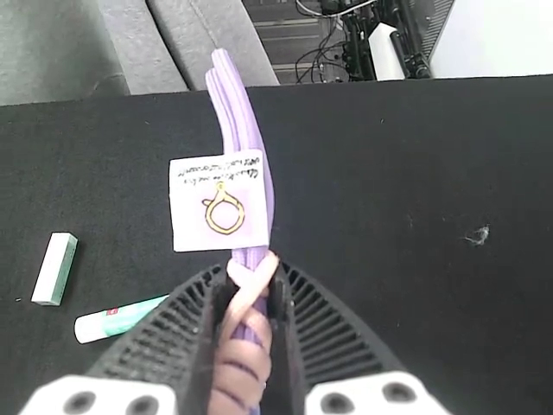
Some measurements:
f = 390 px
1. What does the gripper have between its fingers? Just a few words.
A purple bundle wrapped in a peach strip
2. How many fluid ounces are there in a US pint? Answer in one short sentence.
A US pint contains 16 US fluid ounces.
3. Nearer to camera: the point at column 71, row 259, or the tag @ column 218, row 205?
The tag @ column 218, row 205
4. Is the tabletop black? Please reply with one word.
Yes
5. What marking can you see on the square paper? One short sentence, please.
It has a drawing of a gold ring shape with dark handwriting next to it.
